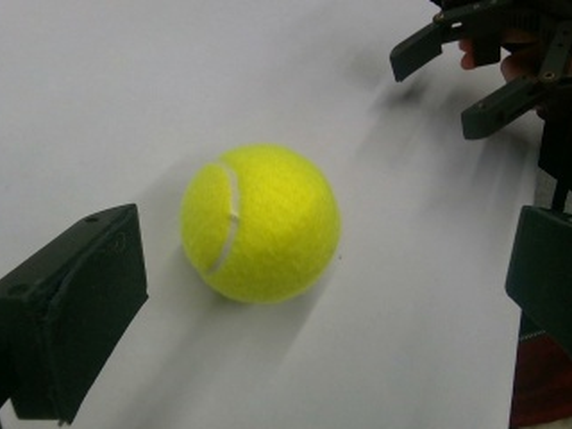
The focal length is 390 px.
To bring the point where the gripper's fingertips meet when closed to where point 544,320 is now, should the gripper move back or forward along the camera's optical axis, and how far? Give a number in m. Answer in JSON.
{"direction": "back", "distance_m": 0.024}

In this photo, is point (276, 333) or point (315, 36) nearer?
point (276, 333)

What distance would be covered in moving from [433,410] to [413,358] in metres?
0.024

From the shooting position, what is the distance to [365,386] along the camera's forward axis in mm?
180

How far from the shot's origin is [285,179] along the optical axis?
0.463 feet

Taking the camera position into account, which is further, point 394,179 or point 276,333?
point 394,179

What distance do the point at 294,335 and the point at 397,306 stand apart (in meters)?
0.063

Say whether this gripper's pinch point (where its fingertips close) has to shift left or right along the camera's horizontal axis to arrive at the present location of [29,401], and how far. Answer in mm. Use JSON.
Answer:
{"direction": "left", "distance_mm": 51}

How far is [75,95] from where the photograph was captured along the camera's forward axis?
0.210 meters

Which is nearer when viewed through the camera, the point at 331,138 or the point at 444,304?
the point at 444,304

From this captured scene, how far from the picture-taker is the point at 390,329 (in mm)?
200

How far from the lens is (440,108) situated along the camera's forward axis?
32.3 centimetres

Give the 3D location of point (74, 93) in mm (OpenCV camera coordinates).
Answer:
(-115, -66, 210)

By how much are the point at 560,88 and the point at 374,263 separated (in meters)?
0.137

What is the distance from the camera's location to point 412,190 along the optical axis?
261mm

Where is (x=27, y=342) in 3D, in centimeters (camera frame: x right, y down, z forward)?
(-3.9, 1.9, 5.8)

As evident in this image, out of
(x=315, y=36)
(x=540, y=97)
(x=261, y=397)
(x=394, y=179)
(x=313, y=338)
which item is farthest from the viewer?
(x=315, y=36)

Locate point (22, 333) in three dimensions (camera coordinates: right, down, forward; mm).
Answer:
(-40, 18, 58)

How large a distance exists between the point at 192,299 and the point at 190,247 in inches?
1.39

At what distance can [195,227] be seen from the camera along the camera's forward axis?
0.144m

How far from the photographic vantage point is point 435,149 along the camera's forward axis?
0.293m

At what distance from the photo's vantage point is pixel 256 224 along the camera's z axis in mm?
135

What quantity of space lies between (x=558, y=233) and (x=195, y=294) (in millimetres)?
139

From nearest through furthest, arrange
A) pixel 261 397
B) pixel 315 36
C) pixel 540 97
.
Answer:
pixel 261 397
pixel 540 97
pixel 315 36

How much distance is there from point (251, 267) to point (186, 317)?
5.1cm

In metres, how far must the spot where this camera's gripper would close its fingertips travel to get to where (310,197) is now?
0.032

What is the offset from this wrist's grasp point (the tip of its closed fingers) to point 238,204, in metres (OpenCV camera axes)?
(-0.026, -0.005, 0.025)
